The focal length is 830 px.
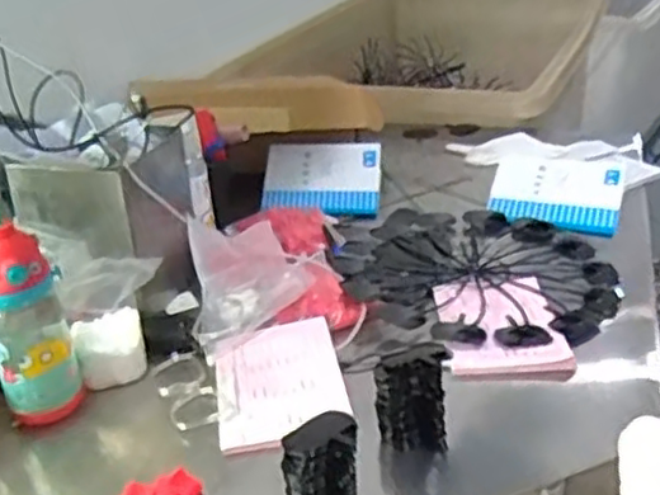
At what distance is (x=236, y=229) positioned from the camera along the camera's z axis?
1112 mm

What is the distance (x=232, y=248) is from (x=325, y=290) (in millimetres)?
145

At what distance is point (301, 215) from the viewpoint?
1.135 meters

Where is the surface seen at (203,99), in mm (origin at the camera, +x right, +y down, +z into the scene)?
(-181, -212, 1180)

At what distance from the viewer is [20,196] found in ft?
3.038

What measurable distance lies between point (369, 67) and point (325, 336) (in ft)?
4.866

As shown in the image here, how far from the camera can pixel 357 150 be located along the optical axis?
125.4cm

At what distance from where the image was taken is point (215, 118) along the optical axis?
3.794ft

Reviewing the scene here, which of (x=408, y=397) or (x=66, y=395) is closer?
(x=408, y=397)

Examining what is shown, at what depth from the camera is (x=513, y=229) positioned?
1.130 meters

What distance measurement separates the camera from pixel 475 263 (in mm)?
1033

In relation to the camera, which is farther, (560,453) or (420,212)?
(560,453)

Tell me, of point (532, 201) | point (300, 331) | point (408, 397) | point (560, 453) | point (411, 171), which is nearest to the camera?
point (408, 397)

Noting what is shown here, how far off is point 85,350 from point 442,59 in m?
1.803

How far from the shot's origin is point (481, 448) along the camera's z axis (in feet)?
5.368

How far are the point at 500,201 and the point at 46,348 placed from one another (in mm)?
651

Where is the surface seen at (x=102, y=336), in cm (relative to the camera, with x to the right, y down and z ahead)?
(-24.4, 9.6, 87.7)

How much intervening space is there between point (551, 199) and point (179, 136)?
1.657 feet

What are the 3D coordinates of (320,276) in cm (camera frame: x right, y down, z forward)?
(-1.1, 3.3, 95.9)

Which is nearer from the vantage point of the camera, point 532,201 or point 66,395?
point 66,395

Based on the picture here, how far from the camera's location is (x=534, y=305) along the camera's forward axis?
939 millimetres

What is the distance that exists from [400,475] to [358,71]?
5.255 feet

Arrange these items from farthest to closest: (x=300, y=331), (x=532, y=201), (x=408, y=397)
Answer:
(x=532, y=201) > (x=300, y=331) > (x=408, y=397)
